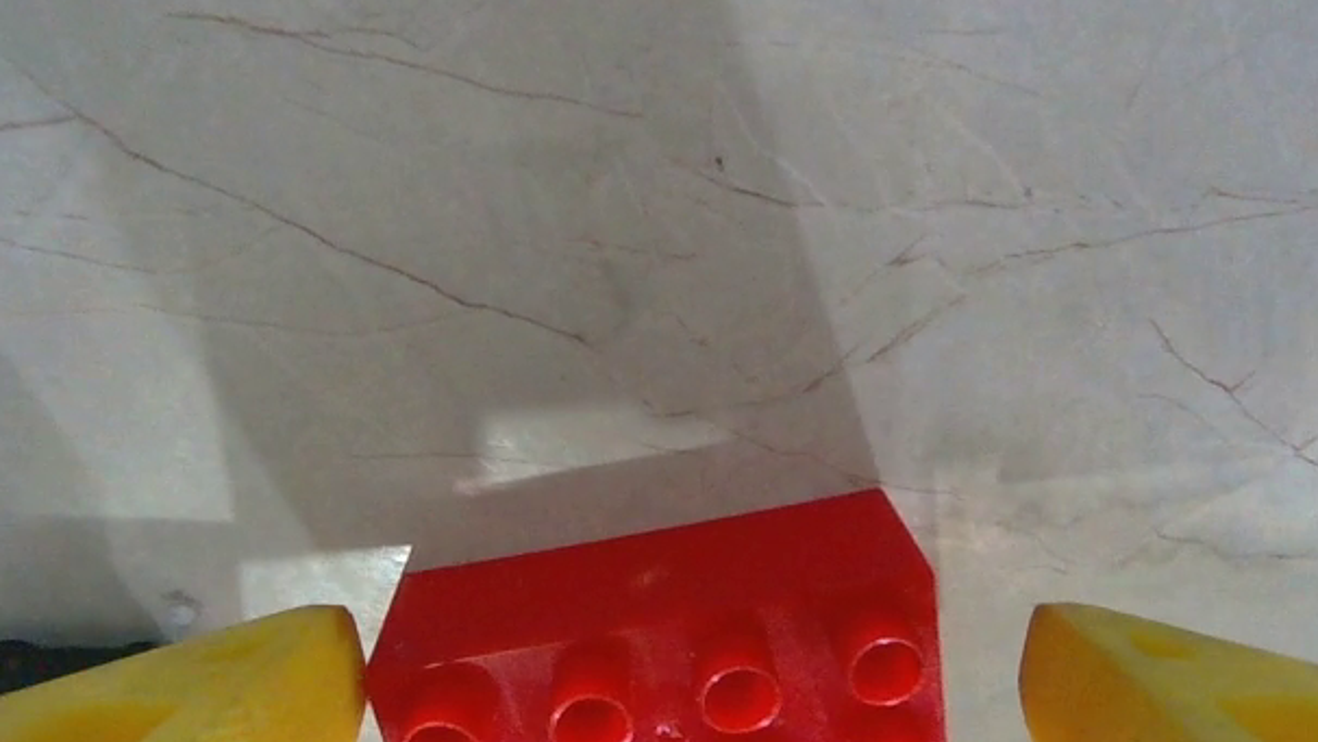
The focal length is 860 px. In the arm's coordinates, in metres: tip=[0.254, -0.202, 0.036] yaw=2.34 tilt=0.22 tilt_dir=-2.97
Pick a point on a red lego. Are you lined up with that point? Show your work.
Red lego: at (731, 675)
Where the gripper would land: (690, 652)
Gap right in the picture ≈ 0.004 m
Gap up in the picture ≈ -0.001 m
Picture right, in the arm's axes = (cos(yaw), sin(yaw)) = (cos(2.34), sin(2.34)) = (-0.696, 0.718)
Picture up, in the arm's axes = (-sin(yaw), cos(yaw)) = (-0.718, -0.696)
Move = gap right × picture right + gap up × picture up = 0.004 × (-0.696, 0.718) + (-0.001) × (-0.718, -0.696) = (-0.002, 0.004) m
Target = tip + move = (0.254, -0.202) + (-0.002, 0.004) = (0.252, -0.198) m
Length of the move = √((-0.002)² + 0.004²) = 0.004 m
Lined up (within 0.02 m)? 0.004 < 0.02, so yes
